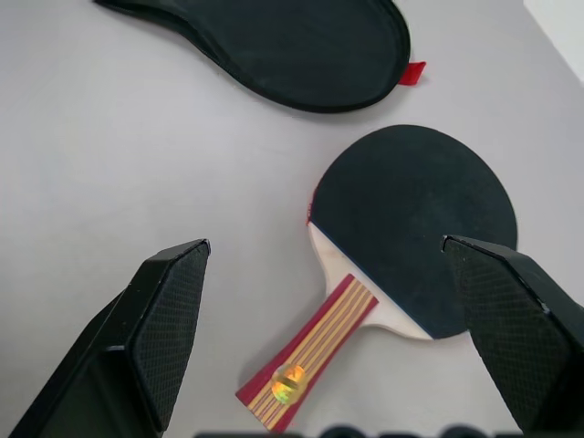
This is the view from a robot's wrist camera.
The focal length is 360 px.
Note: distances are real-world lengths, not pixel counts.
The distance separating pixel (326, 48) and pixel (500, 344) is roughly 29 centimeters.
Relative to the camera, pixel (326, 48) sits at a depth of 30 centimeters.
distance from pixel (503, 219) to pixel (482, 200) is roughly 2 centimeters
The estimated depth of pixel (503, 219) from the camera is 27 centimeters.
